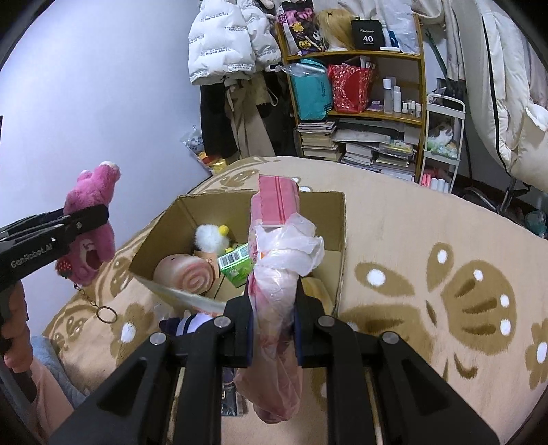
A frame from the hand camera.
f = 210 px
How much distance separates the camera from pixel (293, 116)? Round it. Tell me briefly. Somewhere near 44 inches.
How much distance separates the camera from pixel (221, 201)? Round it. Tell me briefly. Somewhere near 11 inches.
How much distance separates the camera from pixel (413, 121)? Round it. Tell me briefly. Somewhere near 29 inches.
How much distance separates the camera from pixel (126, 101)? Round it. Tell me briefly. Somewhere near 31 inches.
